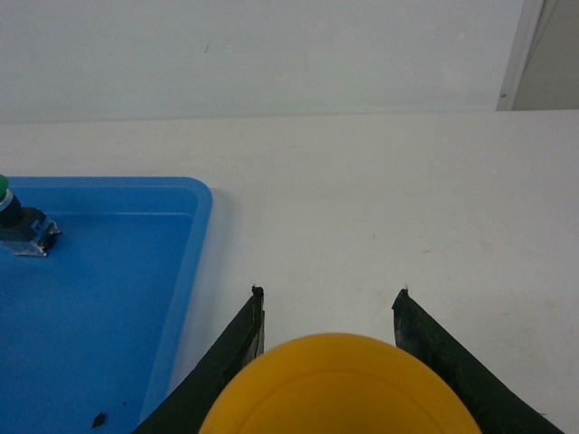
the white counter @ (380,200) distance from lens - 14.2 inches
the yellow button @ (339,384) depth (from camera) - 2.4 inches
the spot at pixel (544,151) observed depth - 15.6 inches
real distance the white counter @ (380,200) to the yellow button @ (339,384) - 12.3 inches
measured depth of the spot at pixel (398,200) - 14.2 inches
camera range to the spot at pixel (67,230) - 13.7 inches
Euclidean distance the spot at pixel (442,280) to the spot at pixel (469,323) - 1.5 inches
